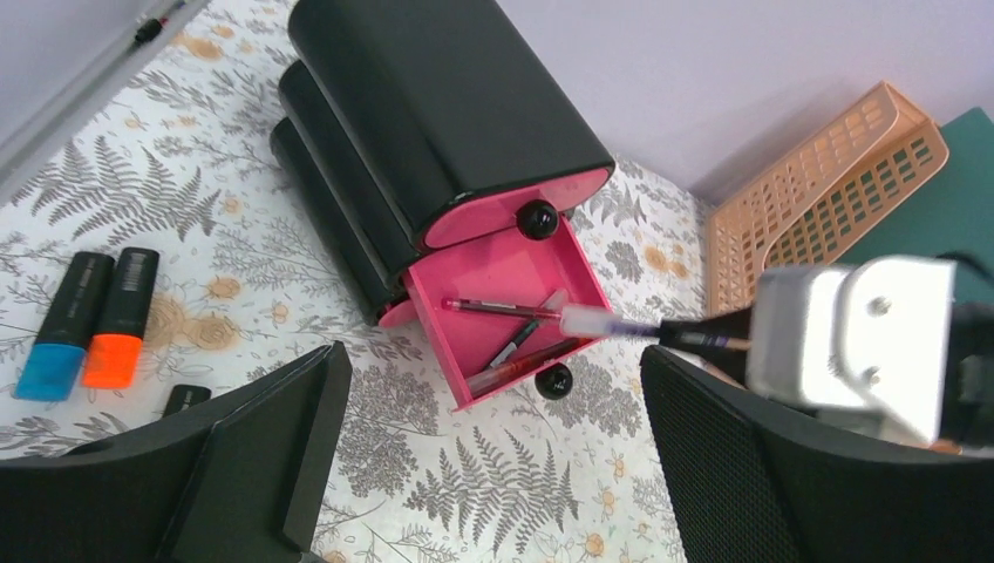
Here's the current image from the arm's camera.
At its longest, the blue highlighter near (67, 329) measures roughly 10.4 cm.
